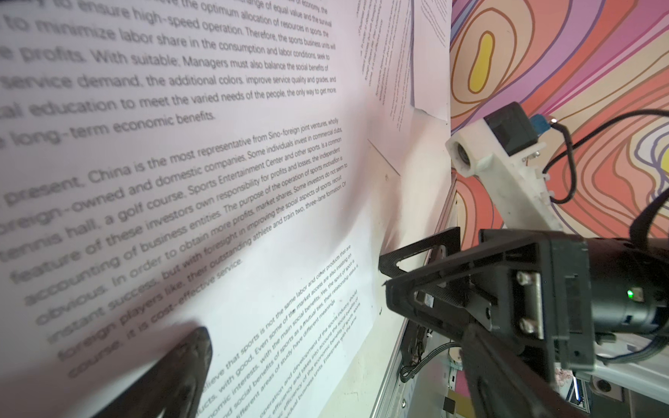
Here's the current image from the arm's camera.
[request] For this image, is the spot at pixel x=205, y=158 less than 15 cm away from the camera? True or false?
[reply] True
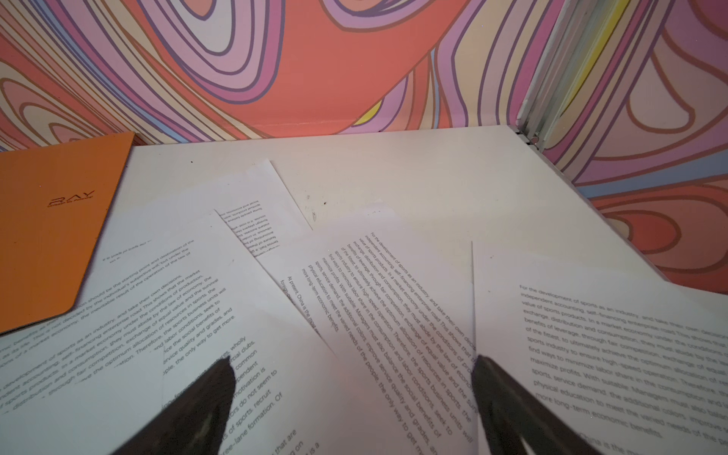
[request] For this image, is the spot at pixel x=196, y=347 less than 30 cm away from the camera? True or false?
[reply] True
